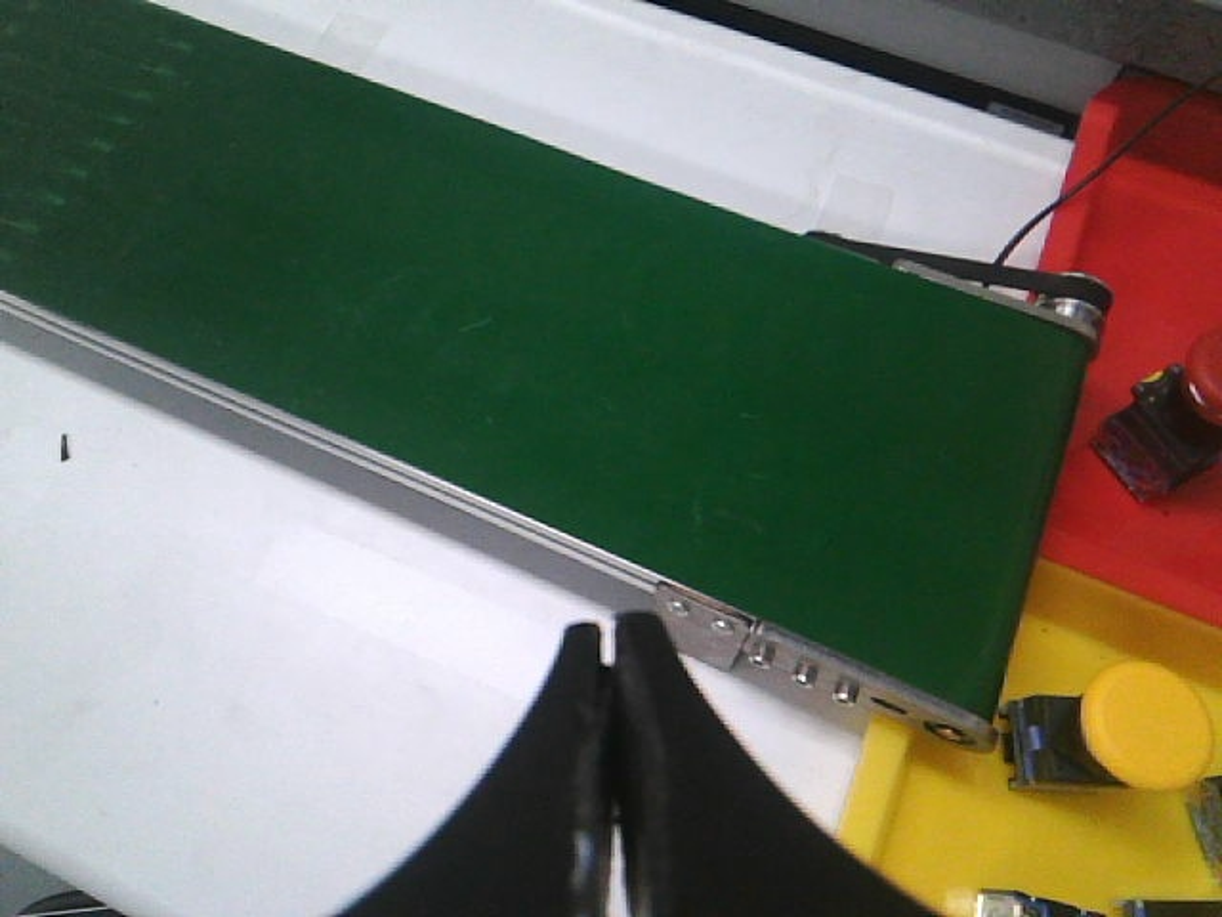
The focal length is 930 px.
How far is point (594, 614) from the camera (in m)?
0.374
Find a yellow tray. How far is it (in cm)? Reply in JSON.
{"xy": [936, 820], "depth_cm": 33.7}
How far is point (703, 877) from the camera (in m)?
0.064
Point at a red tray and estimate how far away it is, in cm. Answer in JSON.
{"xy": [1142, 230], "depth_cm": 44.6}
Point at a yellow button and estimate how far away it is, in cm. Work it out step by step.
Position in the image: (1148, 726)
Opposite edges: (1146, 663), (1146, 788)
Size in pixels = 788 − 663 = 125 px
Physical size ≈ 3.5 cm
Depth = focal length × physical size ÷ size in pixels = 930 × 3.5 ÷ 125 = 26.0 cm
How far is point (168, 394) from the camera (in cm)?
40.8
